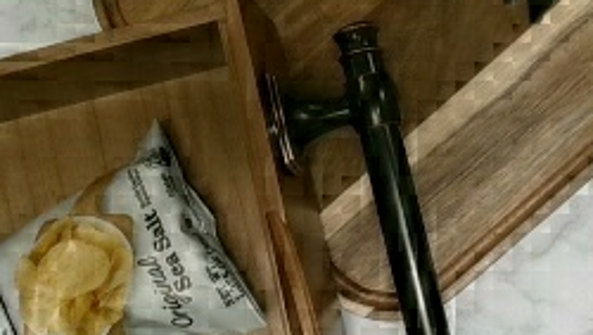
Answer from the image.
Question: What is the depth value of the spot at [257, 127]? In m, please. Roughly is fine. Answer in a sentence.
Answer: Looking through the camera, the spot at [257, 127] is about 0.35m away.

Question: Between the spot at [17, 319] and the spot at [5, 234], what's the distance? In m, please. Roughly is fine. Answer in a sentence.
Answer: The vector from the spot at [17, 319] to the spot at [5, 234] has a length of 0.06m.

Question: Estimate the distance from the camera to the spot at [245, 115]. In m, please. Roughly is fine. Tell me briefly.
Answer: The spot at [245, 115] lies at roughly 0.35m from the camera.

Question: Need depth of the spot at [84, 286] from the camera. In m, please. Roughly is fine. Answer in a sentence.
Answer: From where the picture was taken, the spot at [84, 286] is about 0.41m away.

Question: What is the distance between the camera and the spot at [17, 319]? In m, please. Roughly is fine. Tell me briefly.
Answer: The depth at the spot at [17, 319] is 0.42m.

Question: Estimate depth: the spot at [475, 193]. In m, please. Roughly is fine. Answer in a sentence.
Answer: The range from the camera to the spot at [475, 193] is 0.42m.

